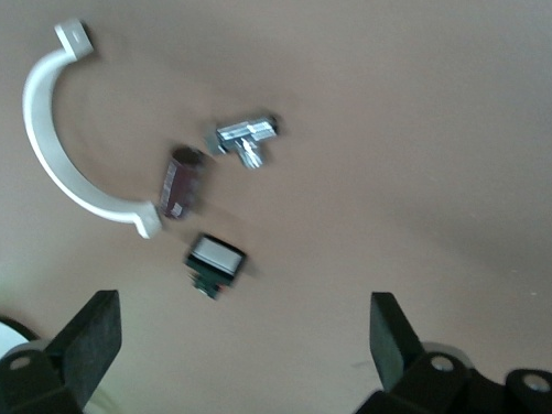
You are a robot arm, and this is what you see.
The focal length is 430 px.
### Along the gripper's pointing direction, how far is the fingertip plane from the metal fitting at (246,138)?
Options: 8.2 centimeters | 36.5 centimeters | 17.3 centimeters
17.3 centimeters

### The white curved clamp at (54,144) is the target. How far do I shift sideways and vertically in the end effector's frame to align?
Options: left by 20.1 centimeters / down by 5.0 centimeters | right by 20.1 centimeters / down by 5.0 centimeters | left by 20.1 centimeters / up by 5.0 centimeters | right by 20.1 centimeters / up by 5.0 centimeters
left by 20.1 centimeters / up by 5.0 centimeters

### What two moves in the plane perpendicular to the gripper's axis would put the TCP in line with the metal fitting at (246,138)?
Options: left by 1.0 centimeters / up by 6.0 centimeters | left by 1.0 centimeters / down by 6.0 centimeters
left by 1.0 centimeters / up by 6.0 centimeters

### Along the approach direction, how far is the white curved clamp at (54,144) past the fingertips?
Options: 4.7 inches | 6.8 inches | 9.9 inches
9.9 inches

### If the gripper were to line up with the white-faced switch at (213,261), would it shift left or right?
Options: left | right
left

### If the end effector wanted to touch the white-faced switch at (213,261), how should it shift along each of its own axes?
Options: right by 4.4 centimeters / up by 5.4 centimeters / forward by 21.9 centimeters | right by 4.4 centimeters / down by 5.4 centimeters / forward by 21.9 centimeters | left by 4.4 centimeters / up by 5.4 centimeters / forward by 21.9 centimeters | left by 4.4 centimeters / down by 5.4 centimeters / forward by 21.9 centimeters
left by 4.4 centimeters / down by 5.4 centimeters / forward by 21.9 centimeters

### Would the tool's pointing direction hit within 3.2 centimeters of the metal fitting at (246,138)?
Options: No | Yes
No

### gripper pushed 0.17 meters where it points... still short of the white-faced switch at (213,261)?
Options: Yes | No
Yes

